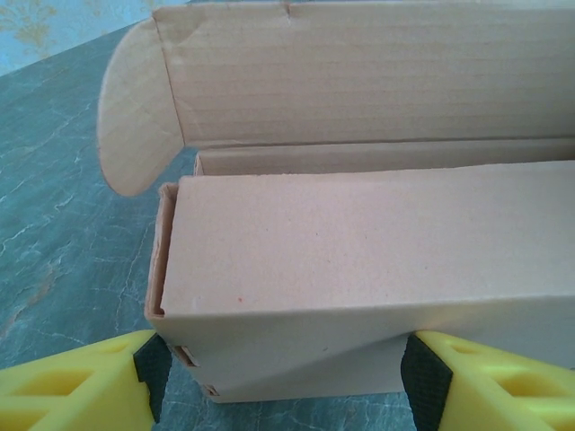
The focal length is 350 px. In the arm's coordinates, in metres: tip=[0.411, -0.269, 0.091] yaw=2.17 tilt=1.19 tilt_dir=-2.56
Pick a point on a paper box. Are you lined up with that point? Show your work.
Paper box: at (359, 260)
Spot straight below the gripper: (287, 347)
Offset right in the image ≈ 0.016 m
Offset up in the image ≈ 0.012 m
Image right, in the arm's axes = (cos(yaw), sin(yaw)) = (cos(2.17), sin(2.17)) = (-0.564, 0.826)
Image up, in the arm's axes = (-sin(yaw), cos(yaw)) = (-0.826, -0.564)
Move = offset right * image right + offset up * image up = 0.016 * (-0.564, 0.826) + 0.012 * (-0.826, -0.564) = (-0.019, 0.006) m
Goal = tip + move = (0.411, -0.269) + (-0.019, 0.006) = (0.392, -0.263) m
Distance to move = sqrt((-0.019)^2 + 0.006^2) = 0.01992 m
Lined up (within 0.02 m)? 0.01992 < 0.02, so yes
